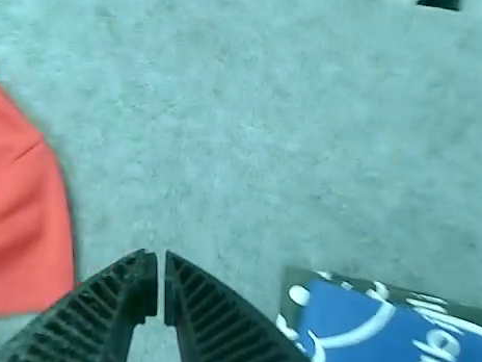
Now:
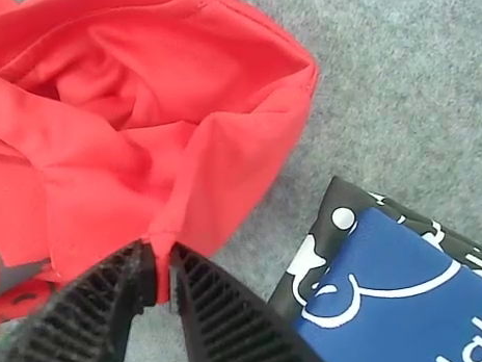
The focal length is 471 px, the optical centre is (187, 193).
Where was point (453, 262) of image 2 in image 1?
[382, 302]
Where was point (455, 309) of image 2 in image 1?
[397, 338]
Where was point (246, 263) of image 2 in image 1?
hidden
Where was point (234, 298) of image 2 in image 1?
on the gripper
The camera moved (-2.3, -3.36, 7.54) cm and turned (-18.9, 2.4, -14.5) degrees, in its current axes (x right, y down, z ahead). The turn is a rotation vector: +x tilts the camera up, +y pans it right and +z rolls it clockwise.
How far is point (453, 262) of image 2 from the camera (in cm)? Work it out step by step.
In image 1: (382, 302)
Lens distortion: small
With the camera's turn undone = (382, 302) rotated by (18.9, -2.4, 14.5) degrees = (340, 186)
Disparity in x = 340 − 453 = -113 px
Pixels from centre = 340 − 187 = 153 px
Depth = (focal length × move right − pixels from centre × move ahead) / disparity = (471 × (-2.3) − 153 × 7.54) / (-113) = (-1083.3 − 1153.62) / (-113) = -2236.92 / (-113) = 19.8 cm
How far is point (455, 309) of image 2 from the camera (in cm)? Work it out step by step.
In image 1: (397, 338)
Lens distortion: small
With the camera's turn undone = (397, 338) rotated by (18.9, -2.4, 14.5) degrees = (342, 220)
Disparity in x = 342 − 455 = -113 px
Pixels from centre = 342 − 187 = 155 px
Depth = (focal length × move right − pixels from centre × move ahead) / disparity = (471 × (-2.3) − 155 × 7.54) / (-113) = (-1083.3 − 1168.7) / (-113) = -2252 / (-113) = 19.9 cm
